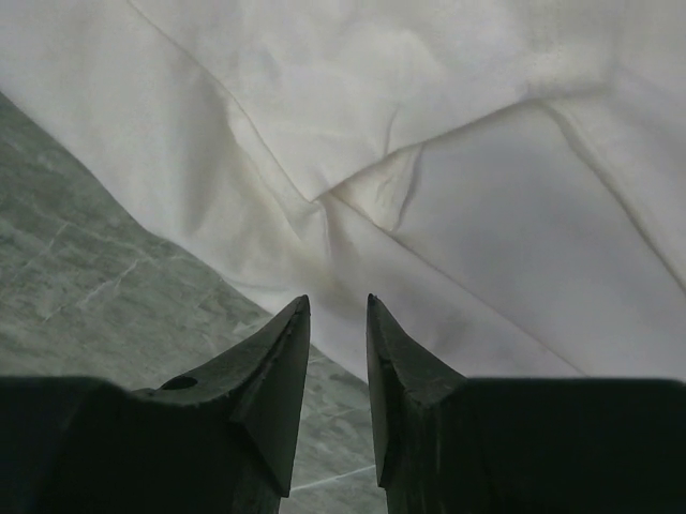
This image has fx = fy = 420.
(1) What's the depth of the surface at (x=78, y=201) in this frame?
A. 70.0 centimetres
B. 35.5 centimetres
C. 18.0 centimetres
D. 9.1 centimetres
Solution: C
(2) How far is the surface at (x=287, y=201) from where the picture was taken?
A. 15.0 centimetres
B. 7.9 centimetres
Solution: A
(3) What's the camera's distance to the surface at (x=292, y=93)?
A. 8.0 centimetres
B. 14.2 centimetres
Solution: B
